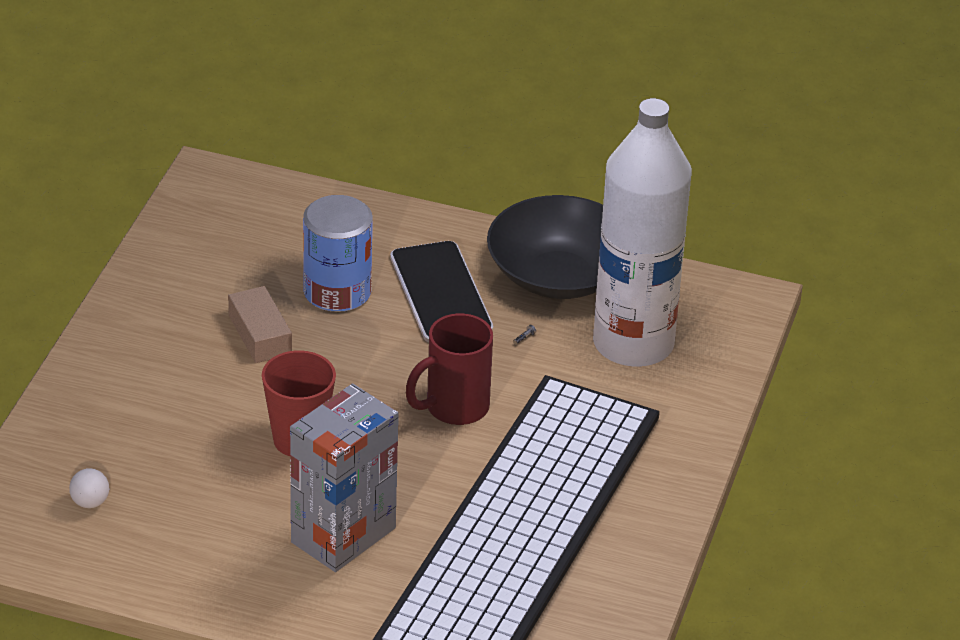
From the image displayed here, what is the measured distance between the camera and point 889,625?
431.6 cm

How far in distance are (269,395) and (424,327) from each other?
0.858ft

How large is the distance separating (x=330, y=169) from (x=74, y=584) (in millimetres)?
2045

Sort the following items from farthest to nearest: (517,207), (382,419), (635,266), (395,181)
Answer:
(395,181) > (517,207) > (635,266) > (382,419)

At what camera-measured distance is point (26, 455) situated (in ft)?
10.536

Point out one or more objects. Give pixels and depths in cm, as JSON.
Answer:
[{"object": "keyboard", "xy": [523, 518], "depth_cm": 314.2}]

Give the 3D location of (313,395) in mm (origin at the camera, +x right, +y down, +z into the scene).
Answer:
(-168, 76, 3162)

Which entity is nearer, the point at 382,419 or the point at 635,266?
the point at 382,419

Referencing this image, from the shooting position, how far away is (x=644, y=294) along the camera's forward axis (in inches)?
129.32

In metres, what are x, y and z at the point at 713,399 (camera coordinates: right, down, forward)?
(0.246, 0.084, 3.314)

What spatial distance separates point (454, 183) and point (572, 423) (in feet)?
5.958

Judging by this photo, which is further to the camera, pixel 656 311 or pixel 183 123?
pixel 183 123

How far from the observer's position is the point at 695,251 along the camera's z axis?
492.3 cm

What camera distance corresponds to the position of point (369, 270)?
338.9 cm

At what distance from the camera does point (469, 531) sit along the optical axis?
123.17 inches

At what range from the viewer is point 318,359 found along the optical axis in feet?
10.530

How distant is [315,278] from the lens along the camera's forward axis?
3.374 metres

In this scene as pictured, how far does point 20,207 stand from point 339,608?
2.028 m
